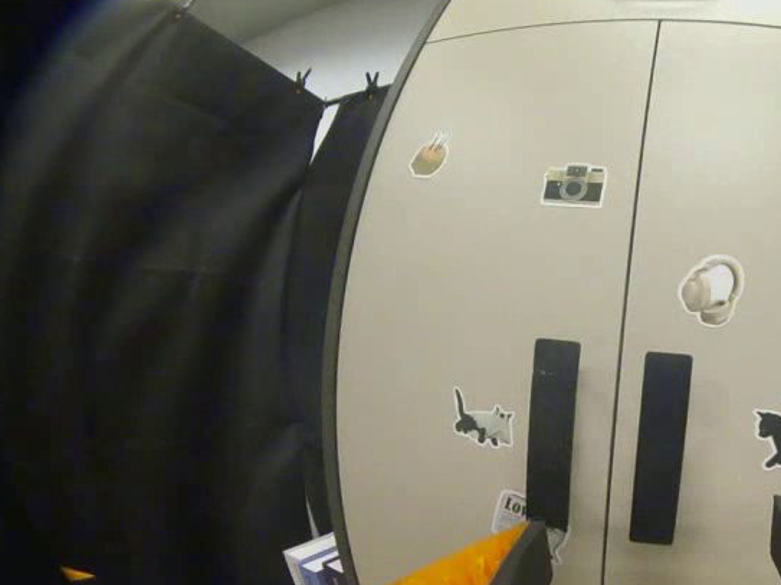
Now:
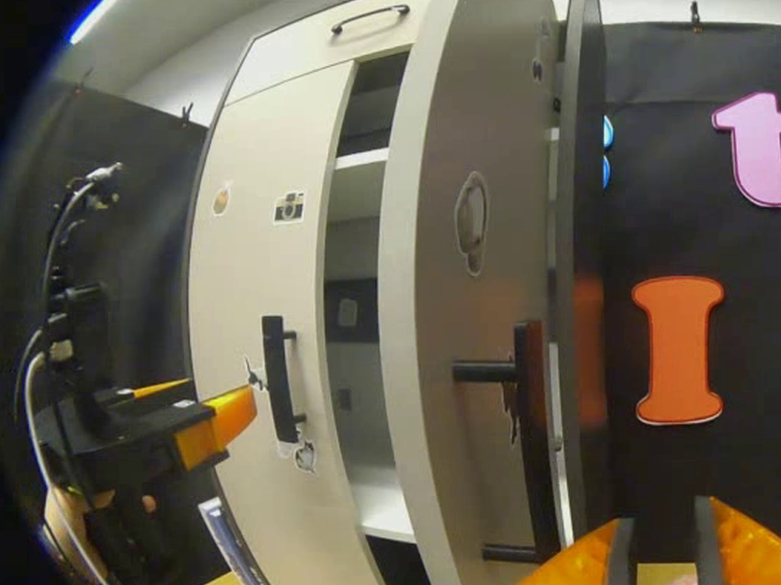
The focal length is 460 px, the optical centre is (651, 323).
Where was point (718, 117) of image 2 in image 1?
out of view
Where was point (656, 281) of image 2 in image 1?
out of view
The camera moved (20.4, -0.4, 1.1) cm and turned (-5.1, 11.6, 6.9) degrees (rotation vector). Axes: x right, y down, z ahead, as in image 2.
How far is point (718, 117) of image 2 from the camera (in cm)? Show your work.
Match in image 1: out of view, so can't triangulate
Estimated depth ≈ 79.8 cm
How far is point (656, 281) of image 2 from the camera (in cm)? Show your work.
Match in image 1: out of view, so can't triangulate
Estimated depth ≈ 80.3 cm
